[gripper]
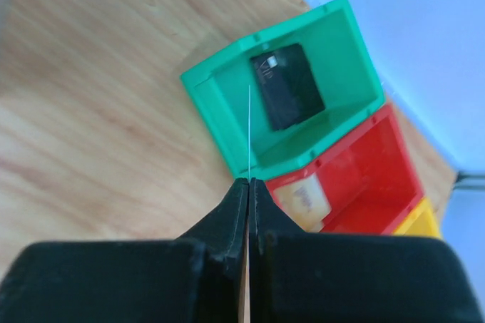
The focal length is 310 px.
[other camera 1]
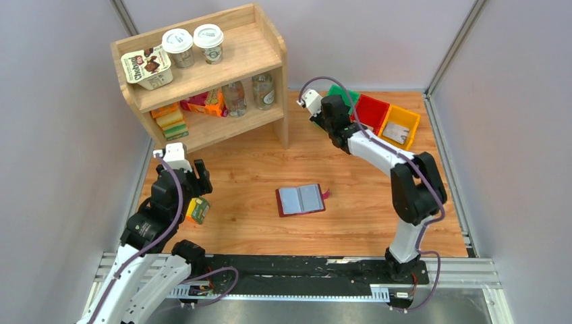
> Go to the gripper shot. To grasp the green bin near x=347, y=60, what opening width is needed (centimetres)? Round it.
I'd say 12 cm.
